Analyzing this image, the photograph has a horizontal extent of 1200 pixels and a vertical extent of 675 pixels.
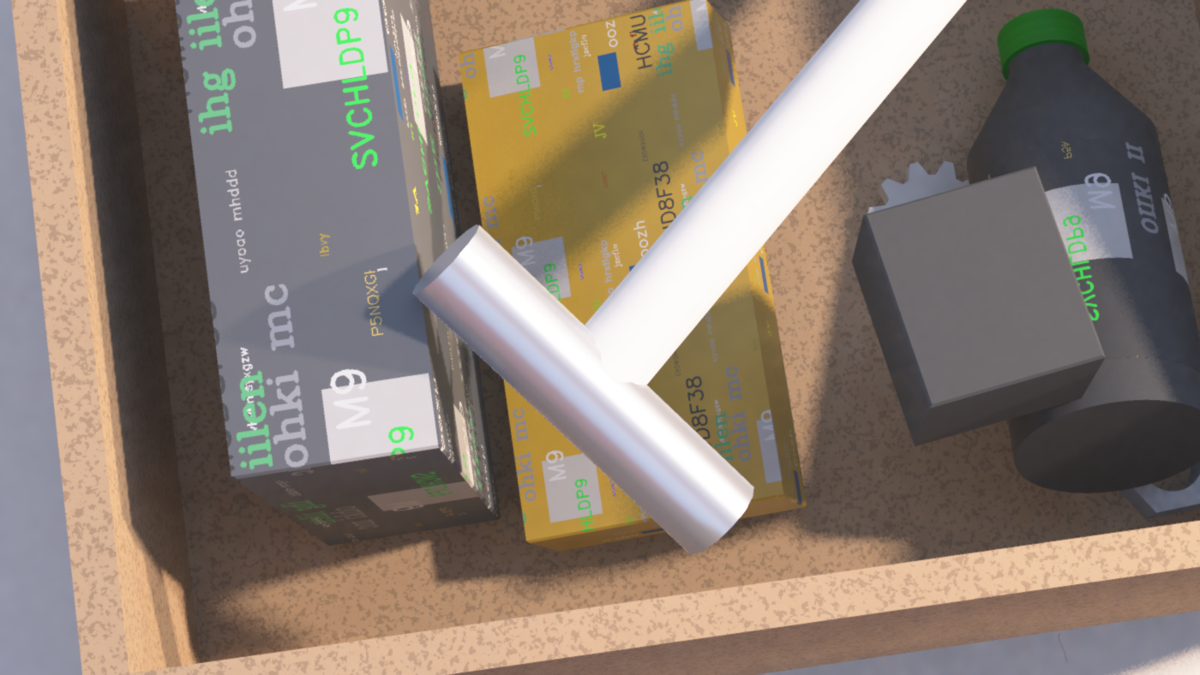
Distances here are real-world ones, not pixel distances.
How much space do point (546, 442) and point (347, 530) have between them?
7.1 cm

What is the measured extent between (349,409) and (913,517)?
243 millimetres

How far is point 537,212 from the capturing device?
2.951ft

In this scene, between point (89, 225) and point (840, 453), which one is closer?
point (89, 225)

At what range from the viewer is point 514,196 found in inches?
35.54

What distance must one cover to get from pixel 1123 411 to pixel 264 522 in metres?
0.290

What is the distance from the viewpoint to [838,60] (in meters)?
0.794

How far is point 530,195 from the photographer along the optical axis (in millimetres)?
901

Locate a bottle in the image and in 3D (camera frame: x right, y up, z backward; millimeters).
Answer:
[1109, 259], at (161, 24, -855)

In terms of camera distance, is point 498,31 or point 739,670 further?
point 498,31

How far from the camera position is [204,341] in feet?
3.051

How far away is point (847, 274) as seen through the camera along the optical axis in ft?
3.078

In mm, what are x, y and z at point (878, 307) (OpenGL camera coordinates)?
(85, 9, -826)

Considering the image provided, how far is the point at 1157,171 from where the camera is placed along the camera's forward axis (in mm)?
886

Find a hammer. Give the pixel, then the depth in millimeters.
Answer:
(676, 283), 768 millimeters

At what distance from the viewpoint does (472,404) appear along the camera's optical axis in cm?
87.6

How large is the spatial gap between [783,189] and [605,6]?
196 mm

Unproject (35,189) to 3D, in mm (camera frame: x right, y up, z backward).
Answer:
(-160, 42, -768)

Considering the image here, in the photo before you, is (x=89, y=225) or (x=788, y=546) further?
(x=788, y=546)
